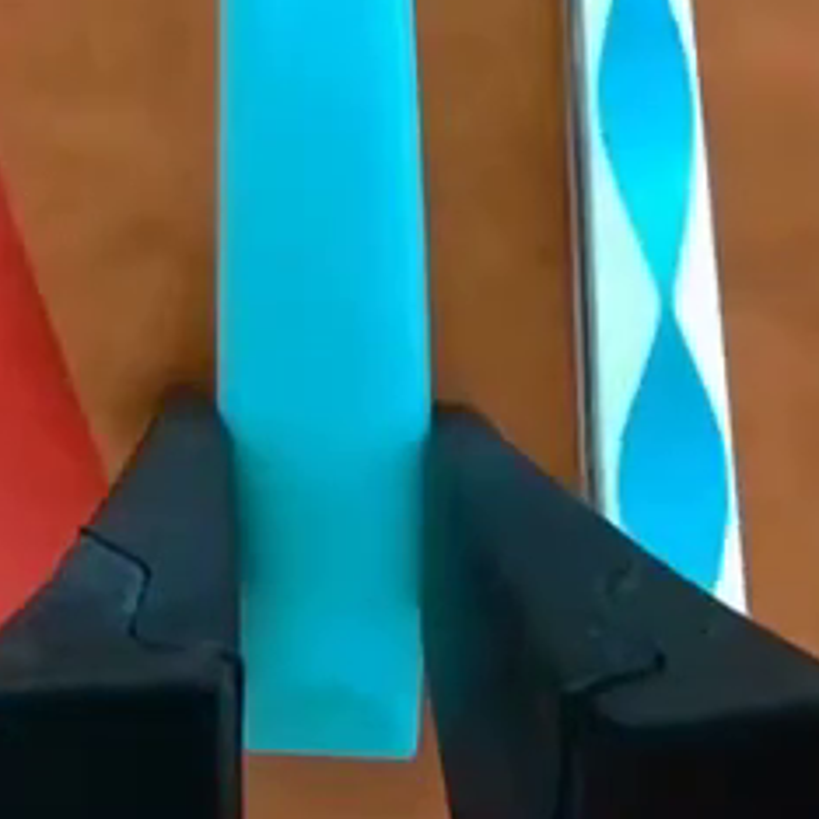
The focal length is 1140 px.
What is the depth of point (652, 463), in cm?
10.6
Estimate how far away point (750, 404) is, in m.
0.112
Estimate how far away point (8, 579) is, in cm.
11.2
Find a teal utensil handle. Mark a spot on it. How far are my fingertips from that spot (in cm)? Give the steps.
Where the fingertips would meet: pixel (362, 468), depth ≈ 11.0 cm
Teal utensil handle: pixel (323, 229), depth ≈ 9.8 cm
Forward = object depth − fingertip depth = 9.8 − 11.0 = -1.2 cm
Right of the fingertips ≈ -0.4 cm
Down from the fingertips ≈ -2.3 cm
Distance = √(forward² + right² + down²) = √((-1.2)² + (-0.4)² + (-2.3)²) = 2.6 cm
